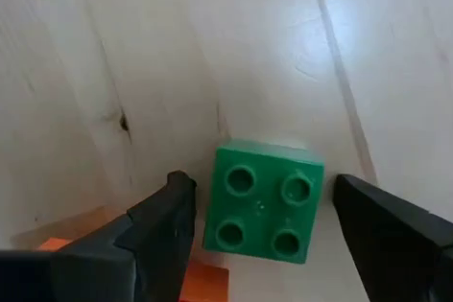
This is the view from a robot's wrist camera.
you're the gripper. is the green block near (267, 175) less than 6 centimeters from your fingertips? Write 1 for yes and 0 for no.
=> 1
